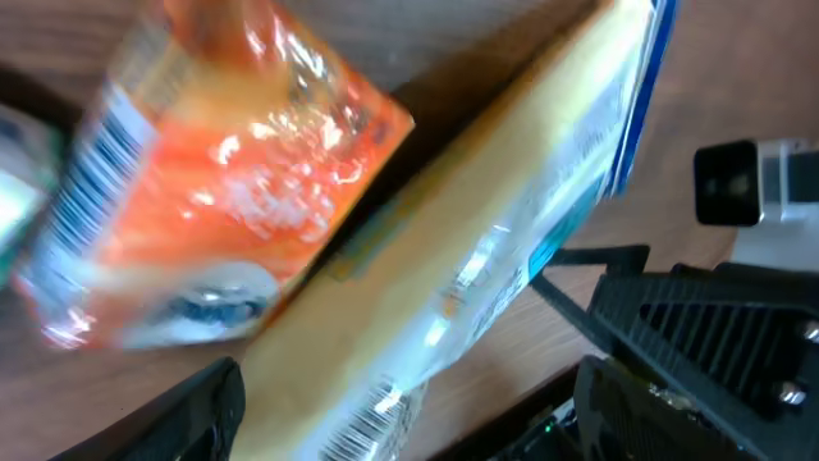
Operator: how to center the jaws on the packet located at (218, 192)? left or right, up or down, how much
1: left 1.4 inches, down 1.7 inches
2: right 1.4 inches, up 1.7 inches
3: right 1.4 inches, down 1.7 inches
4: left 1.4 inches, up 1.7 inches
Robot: 4: left 1.4 inches, up 1.7 inches
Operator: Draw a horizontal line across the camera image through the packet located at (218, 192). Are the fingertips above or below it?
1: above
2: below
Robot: 2: below
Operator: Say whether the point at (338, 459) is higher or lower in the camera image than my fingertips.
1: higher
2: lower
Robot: 2: lower
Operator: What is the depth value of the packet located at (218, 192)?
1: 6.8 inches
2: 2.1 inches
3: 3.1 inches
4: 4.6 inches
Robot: 3: 3.1 inches
